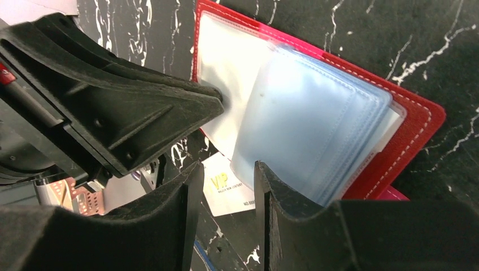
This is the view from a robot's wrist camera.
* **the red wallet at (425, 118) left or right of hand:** Right
